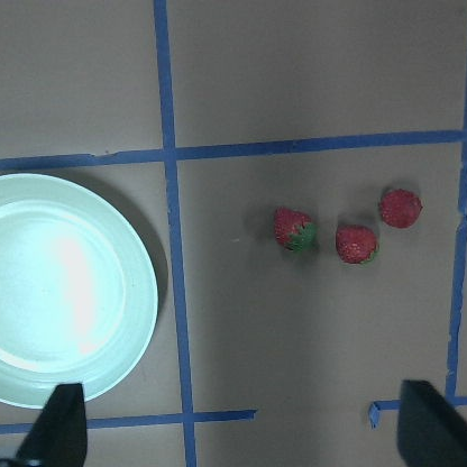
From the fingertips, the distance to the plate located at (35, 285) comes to 0.32 m.
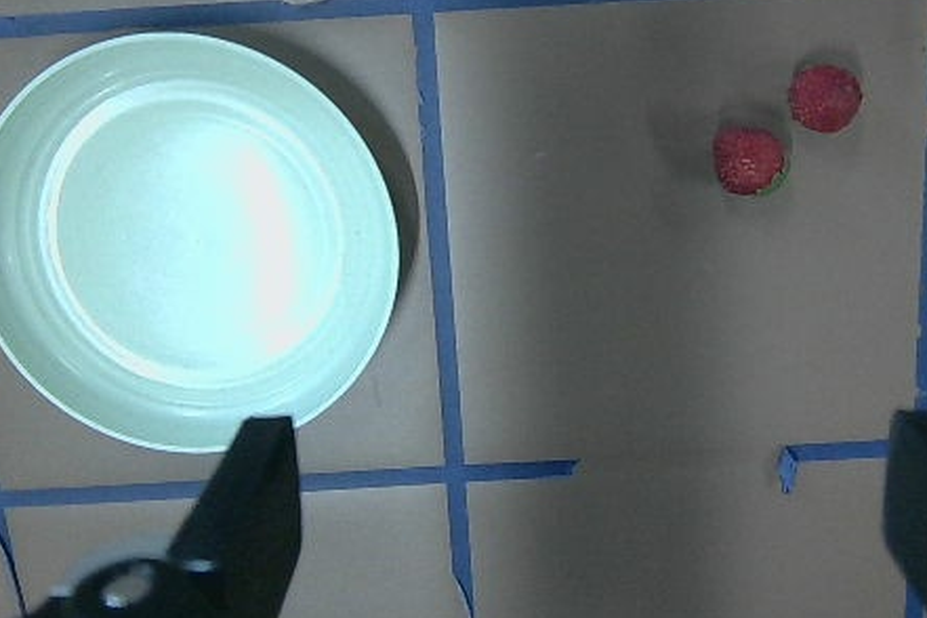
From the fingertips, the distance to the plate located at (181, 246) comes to 0.36 m.
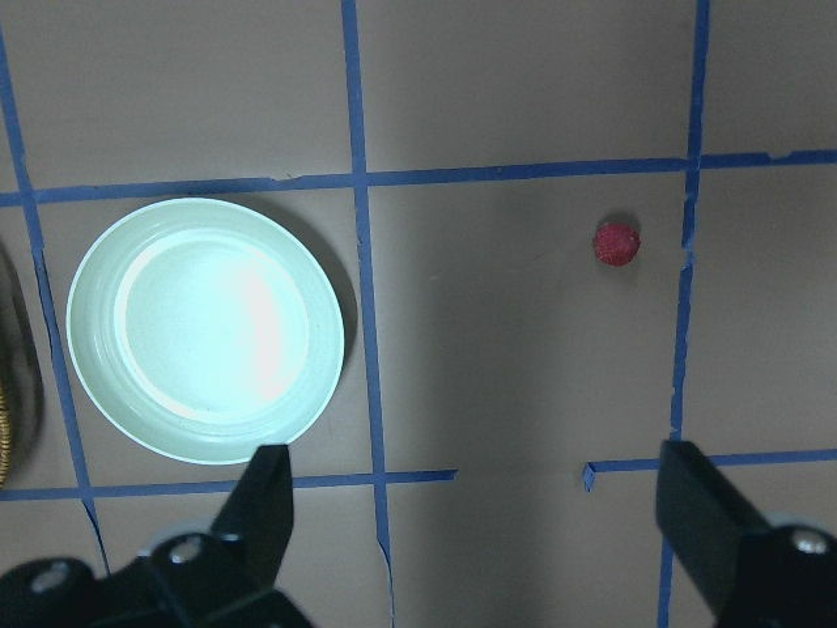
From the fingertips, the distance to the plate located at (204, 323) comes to 0.35 m.
